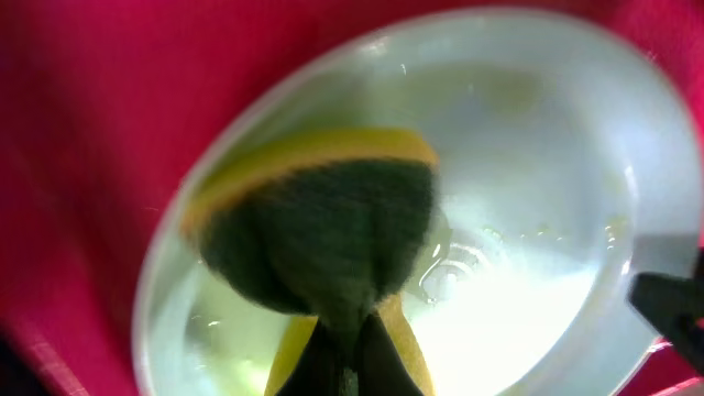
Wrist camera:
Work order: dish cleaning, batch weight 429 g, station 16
**i need the depth for the wet plate at x=528, y=164
I need it in m. Roughly is fine.**
That's 0.11 m.

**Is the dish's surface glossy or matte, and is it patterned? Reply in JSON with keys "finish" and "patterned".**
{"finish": "glossy", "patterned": false}

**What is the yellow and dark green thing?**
It looks like a cleaning sponge with a dark green scouring side.

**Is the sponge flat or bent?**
The sponge is bent, pinched in the middle by the gripper.

**Give me the range from the camera to the surface at x=338, y=94. I need it in m. Roughly is fine.**
About 0.09 m.

**Find the distance between the spot at x=88, y=132 and the camera. I need it in m. Roughly is fine.**
It's about 0.09 m away.

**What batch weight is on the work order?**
429 g

